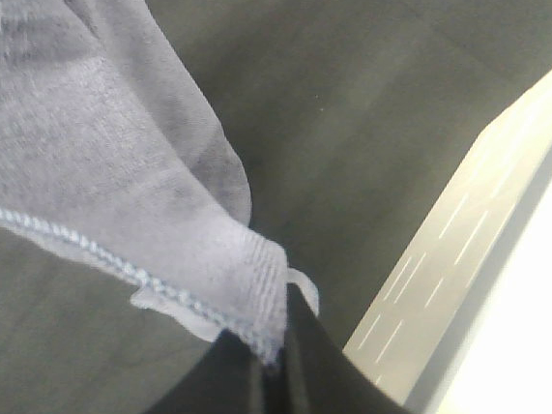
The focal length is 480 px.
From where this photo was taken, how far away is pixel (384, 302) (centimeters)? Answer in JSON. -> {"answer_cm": 34.5}
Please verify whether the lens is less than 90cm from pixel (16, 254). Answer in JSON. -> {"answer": true}
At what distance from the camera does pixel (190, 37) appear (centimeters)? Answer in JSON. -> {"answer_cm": 41.3}
